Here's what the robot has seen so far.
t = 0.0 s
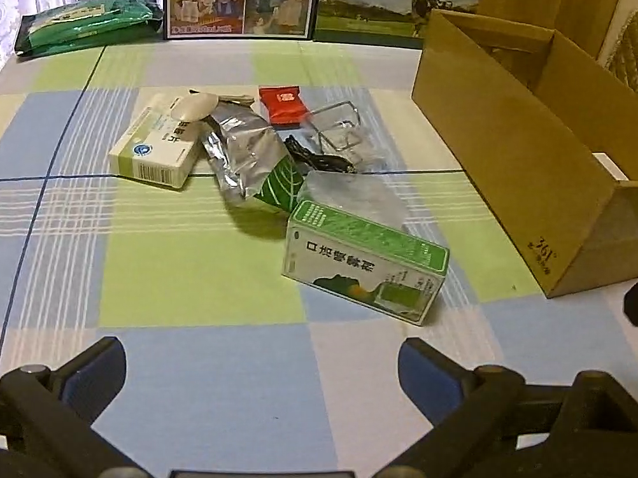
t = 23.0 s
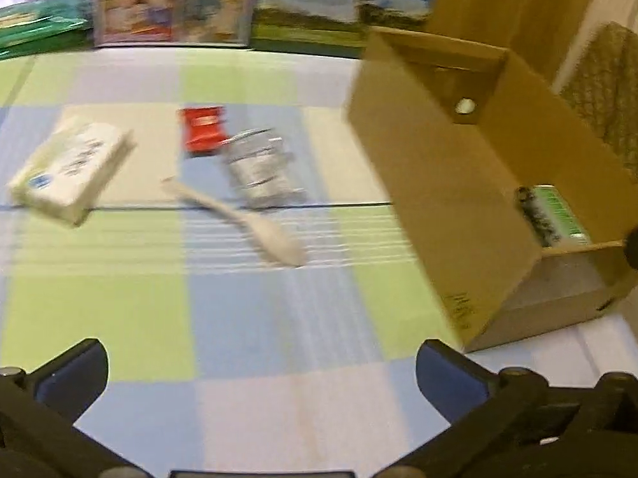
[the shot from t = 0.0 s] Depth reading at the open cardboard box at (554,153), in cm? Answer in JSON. {"value_cm": 33.6}
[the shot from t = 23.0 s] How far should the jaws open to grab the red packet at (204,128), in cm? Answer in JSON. {"value_cm": 4.4}
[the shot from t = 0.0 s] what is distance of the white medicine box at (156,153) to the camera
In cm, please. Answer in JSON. {"value_cm": 42.2}
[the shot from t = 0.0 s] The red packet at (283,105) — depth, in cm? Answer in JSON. {"value_cm": 51.4}
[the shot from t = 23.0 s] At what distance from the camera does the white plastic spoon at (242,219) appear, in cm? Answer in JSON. {"value_cm": 42.1}
